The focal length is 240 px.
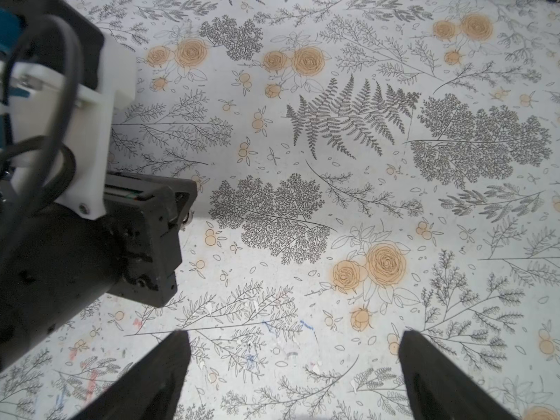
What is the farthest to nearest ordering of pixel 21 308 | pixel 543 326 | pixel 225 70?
pixel 225 70 → pixel 543 326 → pixel 21 308

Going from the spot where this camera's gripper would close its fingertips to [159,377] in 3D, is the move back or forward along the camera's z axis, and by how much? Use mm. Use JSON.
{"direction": "back", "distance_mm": 17}

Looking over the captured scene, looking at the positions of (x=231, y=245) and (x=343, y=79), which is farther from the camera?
(x=343, y=79)

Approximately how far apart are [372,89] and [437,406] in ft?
0.924

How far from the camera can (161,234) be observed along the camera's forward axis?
0.476 ft

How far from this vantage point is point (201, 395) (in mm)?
218

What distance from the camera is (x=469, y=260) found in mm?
222

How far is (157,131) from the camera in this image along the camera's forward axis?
0.280 m

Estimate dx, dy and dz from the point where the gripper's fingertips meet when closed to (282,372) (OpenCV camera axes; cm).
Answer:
(-0.4, 8.8, 12.1)

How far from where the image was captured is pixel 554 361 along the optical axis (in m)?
0.197

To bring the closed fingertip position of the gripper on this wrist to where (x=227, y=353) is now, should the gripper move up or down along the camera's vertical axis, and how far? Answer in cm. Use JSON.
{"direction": "down", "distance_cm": 7.4}

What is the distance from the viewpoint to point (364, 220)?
0.783ft

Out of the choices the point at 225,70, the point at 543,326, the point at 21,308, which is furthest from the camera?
the point at 225,70

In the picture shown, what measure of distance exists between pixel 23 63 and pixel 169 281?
0.120 metres

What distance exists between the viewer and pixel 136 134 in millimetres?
282

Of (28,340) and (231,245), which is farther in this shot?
(231,245)

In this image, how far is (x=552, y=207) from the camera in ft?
0.738

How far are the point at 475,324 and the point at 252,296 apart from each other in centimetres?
21.3

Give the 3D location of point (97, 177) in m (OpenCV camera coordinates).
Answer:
(-0.096, -0.016, 0.132)

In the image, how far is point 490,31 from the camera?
27.5 centimetres

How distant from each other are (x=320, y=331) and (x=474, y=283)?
0.155m

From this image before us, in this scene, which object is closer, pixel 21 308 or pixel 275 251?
pixel 21 308

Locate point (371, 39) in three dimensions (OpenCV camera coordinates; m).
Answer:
(0.114, -0.197, 0.286)

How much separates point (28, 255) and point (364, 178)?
0.817 ft

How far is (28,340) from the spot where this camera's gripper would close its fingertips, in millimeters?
117

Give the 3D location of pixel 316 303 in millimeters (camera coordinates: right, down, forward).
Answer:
(36, 84, 226)

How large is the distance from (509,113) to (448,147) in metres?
0.083
